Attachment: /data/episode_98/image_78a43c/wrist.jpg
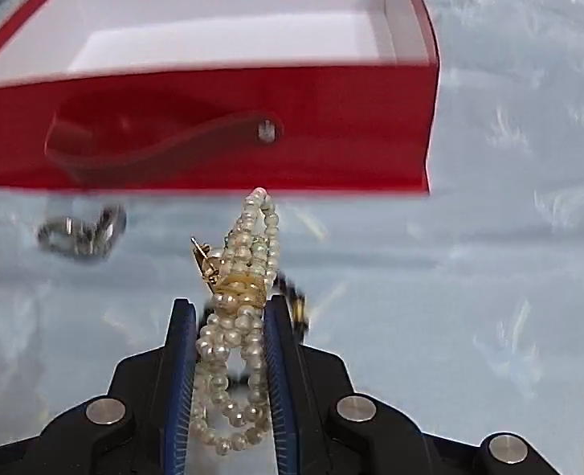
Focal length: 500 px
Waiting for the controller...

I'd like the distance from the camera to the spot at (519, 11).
The spot at (519, 11) sits 17 inches from the camera.

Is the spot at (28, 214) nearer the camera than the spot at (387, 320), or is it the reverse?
Looking at the spot at (28, 214) and the spot at (387, 320), the camera sits closer to the spot at (387, 320).

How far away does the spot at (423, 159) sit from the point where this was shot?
The camera depth at the spot at (423, 159) is 11 inches.

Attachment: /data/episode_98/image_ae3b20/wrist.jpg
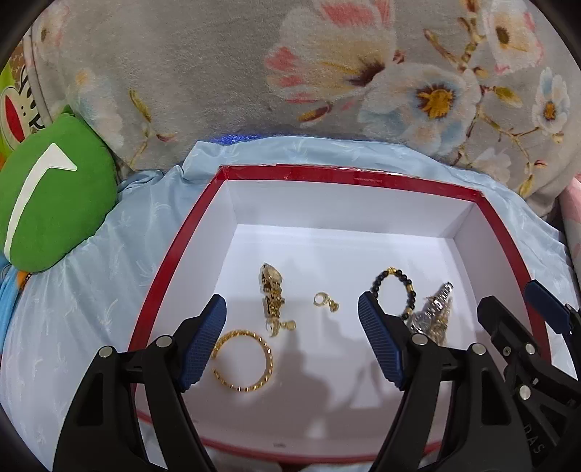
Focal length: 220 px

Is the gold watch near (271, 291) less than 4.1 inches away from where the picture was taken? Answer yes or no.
No

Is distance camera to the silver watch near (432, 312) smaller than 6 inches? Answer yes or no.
No

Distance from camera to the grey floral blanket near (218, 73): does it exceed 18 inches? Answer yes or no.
No

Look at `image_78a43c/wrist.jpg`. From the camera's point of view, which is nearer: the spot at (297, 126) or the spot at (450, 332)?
Between the spot at (450, 332) and the spot at (297, 126), the nearer to the camera turns out to be the spot at (450, 332).

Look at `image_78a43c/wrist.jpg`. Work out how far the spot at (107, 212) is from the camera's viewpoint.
The camera's distance to the spot at (107, 212) comes out to 11 inches.

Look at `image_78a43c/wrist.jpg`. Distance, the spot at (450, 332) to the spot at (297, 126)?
The straight-line distance between the spot at (450, 332) and the spot at (297, 126) is 5 inches.

